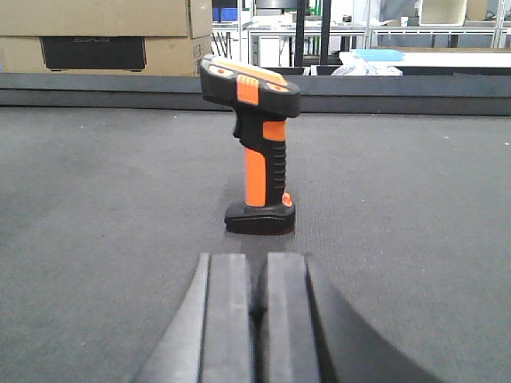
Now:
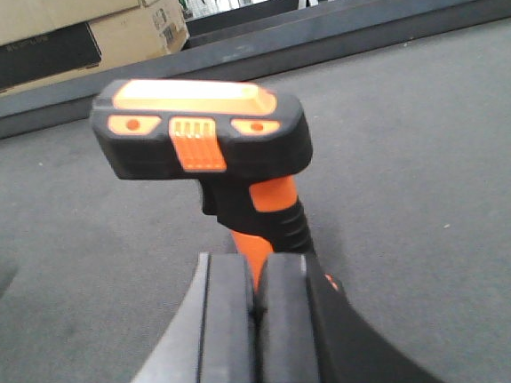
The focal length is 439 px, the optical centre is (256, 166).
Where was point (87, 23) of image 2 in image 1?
[143, 38]
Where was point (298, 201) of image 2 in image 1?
[285, 140]
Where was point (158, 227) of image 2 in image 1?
[176, 174]
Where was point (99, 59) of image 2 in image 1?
[142, 67]
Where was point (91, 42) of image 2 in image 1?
[141, 53]
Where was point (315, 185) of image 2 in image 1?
[289, 172]
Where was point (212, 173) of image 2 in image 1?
[250, 105]
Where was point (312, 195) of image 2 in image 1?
[286, 176]
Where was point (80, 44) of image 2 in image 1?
[132, 52]
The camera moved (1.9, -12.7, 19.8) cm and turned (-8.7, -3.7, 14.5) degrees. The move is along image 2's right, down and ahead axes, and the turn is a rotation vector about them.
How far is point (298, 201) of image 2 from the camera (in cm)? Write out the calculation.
Same point in image 1: (285, 140)
Lens distortion: small
Corrected for the turn = (285, 140) rotated by (8.7, 3.7, -14.5) degrees = (298, 62)
Shift in y = 62 − 201 = -139 px
Pixels from centre = 62 − 166 = -104 px
Depth = (focal length × move down − pixels from centre × move ahead) ÷ shift = (439 × (-12.7) − (-104) × 19.8) ÷ (-139) = (-5575.3 − (-2059.2)) ÷ (-139) = -3516.1 ÷ (-139) = 25.3 cm
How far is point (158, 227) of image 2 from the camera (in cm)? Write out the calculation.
Same point in image 1: (176, 174)
Lens distortion: small
Corrected for the turn = (176, 174) rotated by (8.7, 3.7, -14.5) degrees = (201, 124)
Shift in y = 124 − 227 = -103 px
Pixels from centre = 124 − 166 = -42 px
Depth = (focal length × move down − pixels from centre × move ahead) ÷ shift = (439 × (-12.7) − (-42) × 19.8) ÷ (-103) = (-5575.3 − (-831.6)) ÷ (-103) = -4743.7 ÷ (-103) = 46.1 cm
